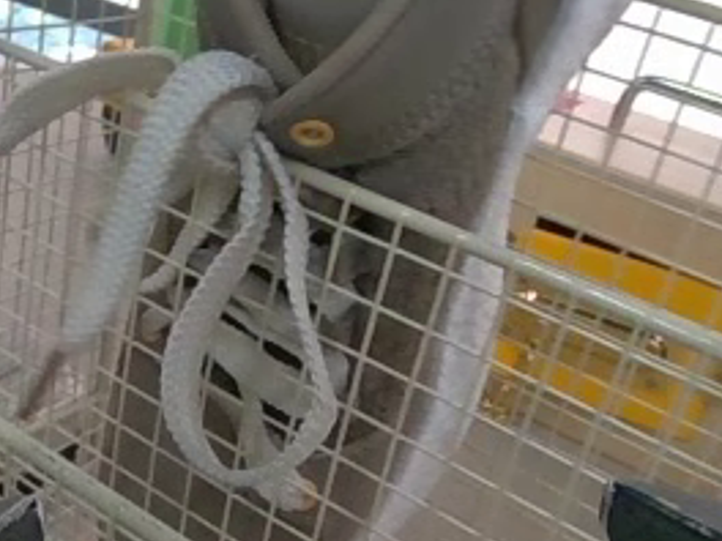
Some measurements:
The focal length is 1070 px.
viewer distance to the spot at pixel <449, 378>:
235 mm.
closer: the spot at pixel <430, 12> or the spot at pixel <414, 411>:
The spot at pixel <430, 12>.
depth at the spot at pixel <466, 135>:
217 mm.
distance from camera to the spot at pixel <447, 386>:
235 mm.
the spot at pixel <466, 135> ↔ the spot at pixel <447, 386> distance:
55 mm.
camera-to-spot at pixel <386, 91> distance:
207 mm.
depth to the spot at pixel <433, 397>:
236 mm.
